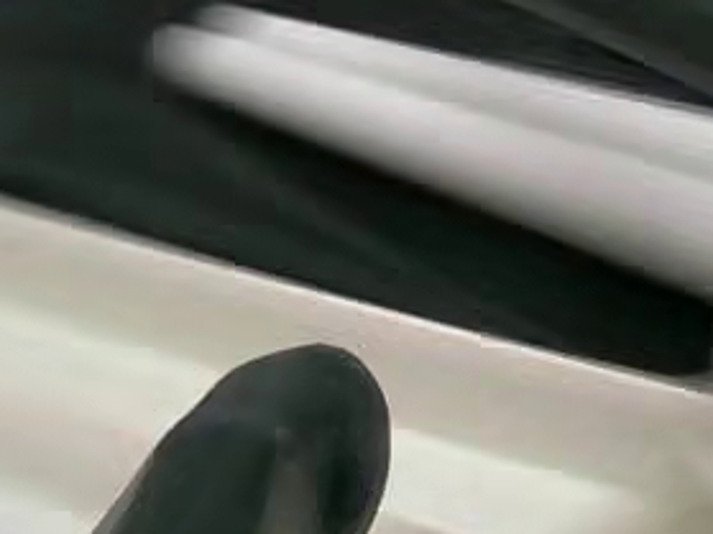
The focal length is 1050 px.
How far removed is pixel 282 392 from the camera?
8.8 cm

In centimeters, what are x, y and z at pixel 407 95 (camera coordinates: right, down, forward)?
(1.6, -5.1, 30.9)

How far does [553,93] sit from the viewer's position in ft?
0.987

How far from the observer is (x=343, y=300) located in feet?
0.798

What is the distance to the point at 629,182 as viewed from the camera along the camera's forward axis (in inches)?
10.35

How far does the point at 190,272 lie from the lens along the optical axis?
0.252 metres

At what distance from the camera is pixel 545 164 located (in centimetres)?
27.6

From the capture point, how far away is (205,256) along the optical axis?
281 mm

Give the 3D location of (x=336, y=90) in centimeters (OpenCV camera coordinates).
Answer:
(-0.5, -5.4, 31.8)

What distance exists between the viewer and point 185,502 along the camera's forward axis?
0.072 m

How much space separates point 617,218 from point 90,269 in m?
0.129

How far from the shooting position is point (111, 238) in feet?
0.852

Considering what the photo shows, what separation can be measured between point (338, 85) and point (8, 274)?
0.112 metres

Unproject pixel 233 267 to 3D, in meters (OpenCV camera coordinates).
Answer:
(-0.031, 0.000, 0.278)

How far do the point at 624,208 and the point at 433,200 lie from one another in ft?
0.222
